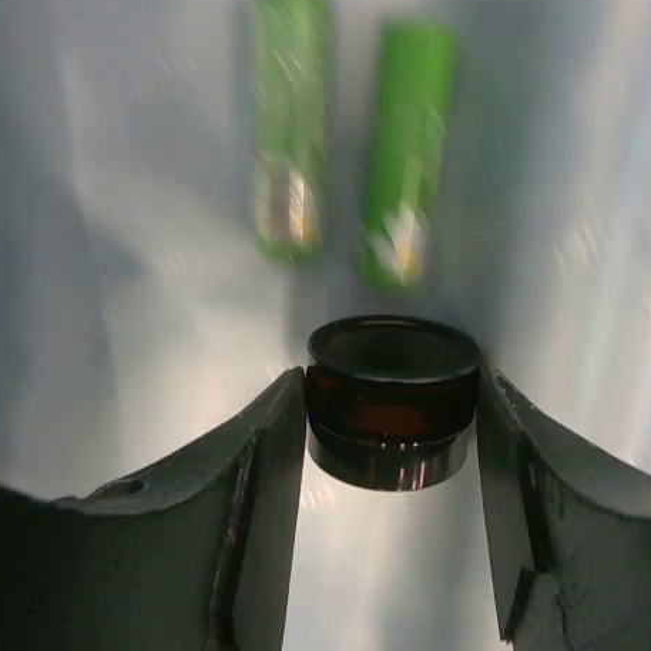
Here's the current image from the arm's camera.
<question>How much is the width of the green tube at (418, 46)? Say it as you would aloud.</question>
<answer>Seventeen millimetres.</answer>
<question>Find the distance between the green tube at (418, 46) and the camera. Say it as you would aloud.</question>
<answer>One hundred thirty-four millimetres.</answer>
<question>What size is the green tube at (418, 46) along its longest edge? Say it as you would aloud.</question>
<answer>Sixty-six millimetres.</answer>
